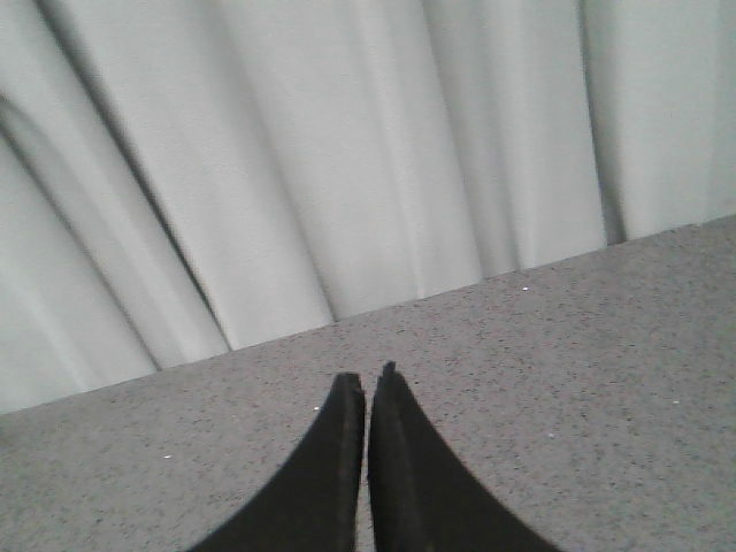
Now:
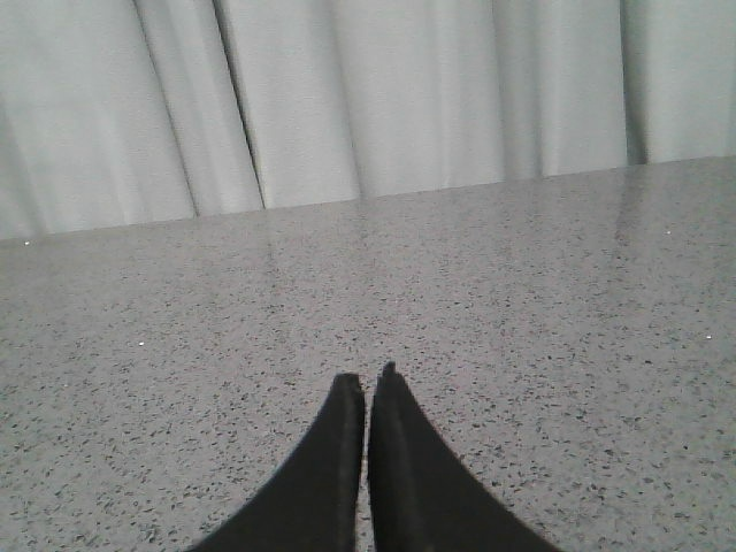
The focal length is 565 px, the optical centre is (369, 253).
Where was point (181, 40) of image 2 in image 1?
[101, 205]
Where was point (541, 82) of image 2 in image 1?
[511, 181]
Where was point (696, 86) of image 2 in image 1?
[674, 160]
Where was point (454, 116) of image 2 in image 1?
[422, 231]
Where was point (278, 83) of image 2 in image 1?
[223, 230]
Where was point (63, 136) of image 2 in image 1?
out of view
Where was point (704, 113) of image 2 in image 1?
[683, 184]
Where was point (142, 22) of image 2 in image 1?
[49, 190]
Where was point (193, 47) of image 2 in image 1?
[117, 212]
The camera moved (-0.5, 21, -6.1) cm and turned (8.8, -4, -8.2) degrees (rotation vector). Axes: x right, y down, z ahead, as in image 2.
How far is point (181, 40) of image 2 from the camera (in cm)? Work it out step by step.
In image 1: (101, 205)
Lens distortion: small
Without the rotation = (101, 205) rotated by (-8.8, 4, 8.2) degrees = (152, 258)
Disparity in y = 258 − 40 = 218 px
Pixels from centre = 258 − 253 = 5 px
Depth = (focal length × move down − pixels from centre × move ahead) ÷ disparity = (565 × 21 − 5 × (-6.1)) ÷ 218 = (11865 − (-30.5)) ÷ 218 = 11895.5 ÷ 218 = 54.6 cm
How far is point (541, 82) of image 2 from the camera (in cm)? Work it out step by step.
In image 1: (511, 181)
Lens distortion: small
Without the rotation = (511, 181) rotated by (-8.8, 4, 8.2) degrees = (556, 291)
Disparity in y = 291 − 82 = 209 px
Pixels from centre = 291 − 253 = 38 px
Depth = (focal length × move down − pixels from centre × move ahead) ÷ disparity = (565 × 21 − 38 × (-6.1)) ÷ 209 = (11865 − (-231.8)) ÷ 209 = 12096.8 ÷ 209 = 57.9 cm
